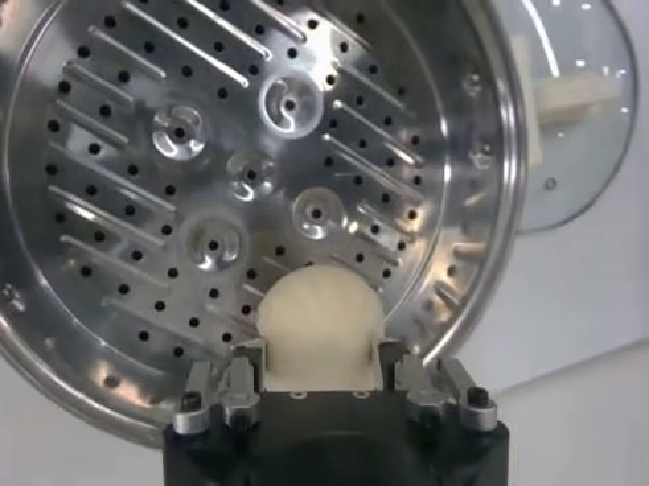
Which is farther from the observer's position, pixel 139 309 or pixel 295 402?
pixel 139 309

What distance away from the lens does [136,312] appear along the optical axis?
273 mm

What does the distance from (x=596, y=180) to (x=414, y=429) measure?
0.501m

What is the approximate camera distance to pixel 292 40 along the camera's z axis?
0.281 m

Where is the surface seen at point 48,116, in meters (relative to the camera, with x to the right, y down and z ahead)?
(-0.161, -0.073, 0.246)

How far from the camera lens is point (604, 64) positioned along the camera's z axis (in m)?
0.527

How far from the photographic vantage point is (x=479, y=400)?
15.4cm

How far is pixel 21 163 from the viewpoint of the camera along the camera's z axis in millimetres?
240

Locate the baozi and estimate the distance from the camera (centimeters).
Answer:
(317,324), 22.6 centimeters

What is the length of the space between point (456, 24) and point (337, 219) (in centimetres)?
13.7

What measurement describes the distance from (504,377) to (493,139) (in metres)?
0.344

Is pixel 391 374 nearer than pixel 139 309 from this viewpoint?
Yes

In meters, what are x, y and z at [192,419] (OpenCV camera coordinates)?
(-0.043, 0.058, 0.140)

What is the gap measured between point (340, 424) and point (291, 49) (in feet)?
0.764

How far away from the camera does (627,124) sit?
0.539m

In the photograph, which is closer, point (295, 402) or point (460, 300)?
point (295, 402)

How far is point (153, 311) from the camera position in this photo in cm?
27.7

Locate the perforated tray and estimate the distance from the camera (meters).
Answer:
(138,211), 0.268 meters

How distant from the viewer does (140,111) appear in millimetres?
262
